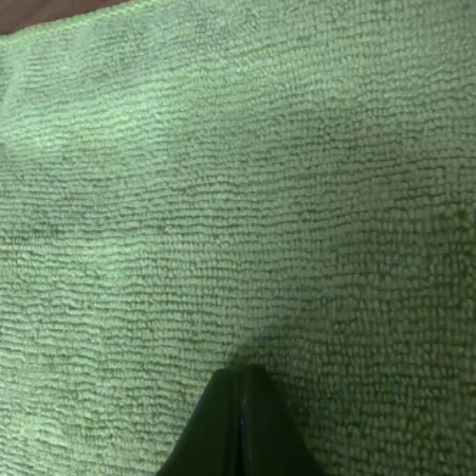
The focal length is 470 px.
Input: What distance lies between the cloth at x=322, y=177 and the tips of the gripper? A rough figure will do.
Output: That's about 49 mm.
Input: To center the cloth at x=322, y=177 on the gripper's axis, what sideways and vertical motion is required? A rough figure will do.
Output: Shift 17 mm right and 43 mm up.
